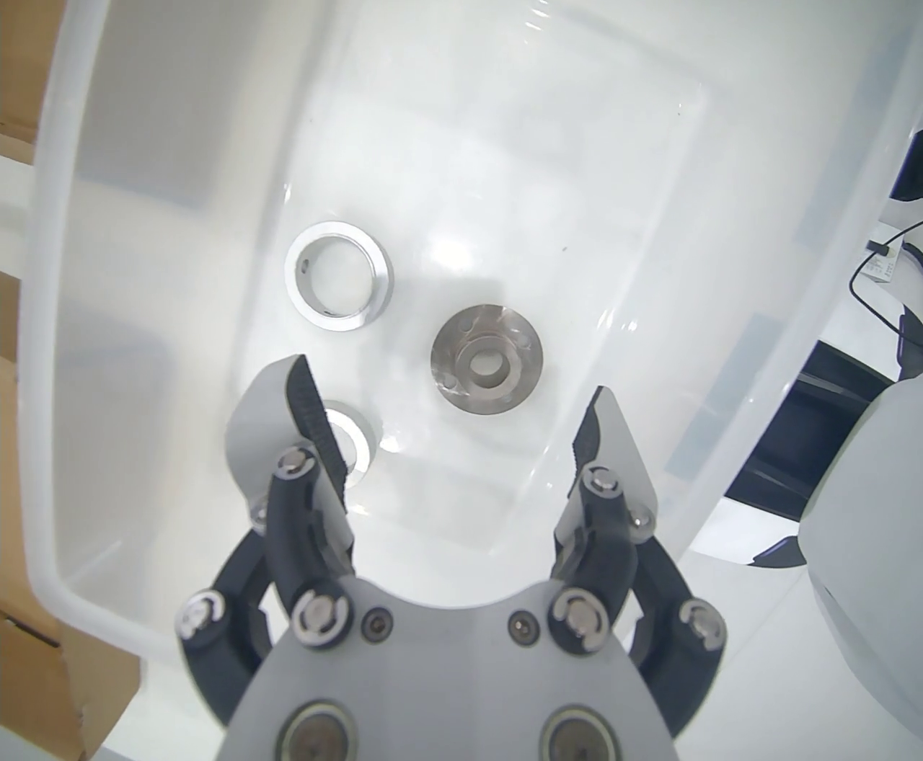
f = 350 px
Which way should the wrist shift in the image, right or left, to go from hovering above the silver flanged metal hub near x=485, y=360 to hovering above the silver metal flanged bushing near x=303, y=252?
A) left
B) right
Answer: A)
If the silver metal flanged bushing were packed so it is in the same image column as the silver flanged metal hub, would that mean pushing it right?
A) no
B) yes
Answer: B)
